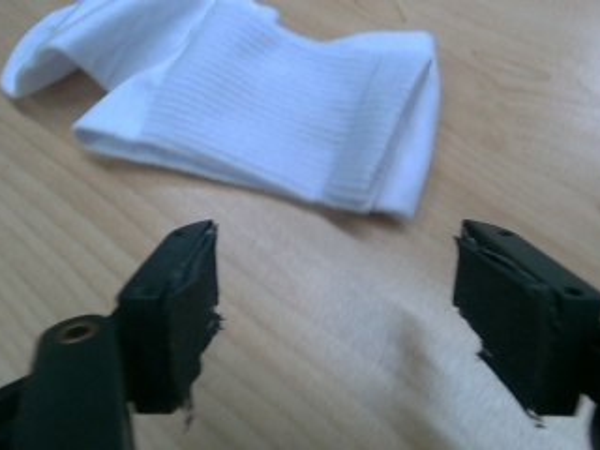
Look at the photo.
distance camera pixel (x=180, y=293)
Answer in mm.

72

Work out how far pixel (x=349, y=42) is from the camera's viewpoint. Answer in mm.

184

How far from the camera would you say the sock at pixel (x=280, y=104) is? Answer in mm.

177

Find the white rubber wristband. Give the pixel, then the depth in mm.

no white rubber wristband visible

